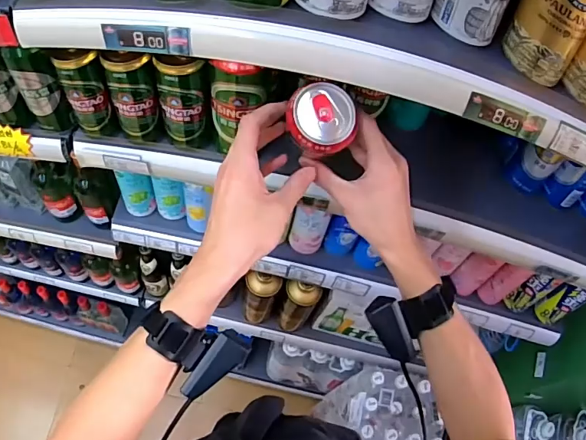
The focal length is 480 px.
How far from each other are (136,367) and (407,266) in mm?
279

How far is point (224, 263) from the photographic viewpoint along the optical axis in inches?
15.68

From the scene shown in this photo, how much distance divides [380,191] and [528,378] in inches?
37.55

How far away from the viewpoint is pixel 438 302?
0.46 meters

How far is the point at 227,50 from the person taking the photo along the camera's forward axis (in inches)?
15.44

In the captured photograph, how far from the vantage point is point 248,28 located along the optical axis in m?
0.38

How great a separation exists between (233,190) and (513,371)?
1108 mm

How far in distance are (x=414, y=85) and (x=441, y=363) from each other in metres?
0.26

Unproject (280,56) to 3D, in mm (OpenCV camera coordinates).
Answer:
(-3, -140, 396)

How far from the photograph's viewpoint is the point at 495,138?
65.9 cm

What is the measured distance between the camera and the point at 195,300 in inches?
15.42

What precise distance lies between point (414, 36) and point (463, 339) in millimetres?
281

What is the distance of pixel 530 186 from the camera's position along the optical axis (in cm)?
61.5

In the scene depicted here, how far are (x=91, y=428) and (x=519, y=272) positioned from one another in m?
0.68

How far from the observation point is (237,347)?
0.41 meters

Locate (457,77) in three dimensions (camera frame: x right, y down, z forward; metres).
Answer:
(0.151, -0.123, 0.384)

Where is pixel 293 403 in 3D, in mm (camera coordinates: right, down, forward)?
(27, 645, 1625)

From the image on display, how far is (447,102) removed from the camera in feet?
1.31
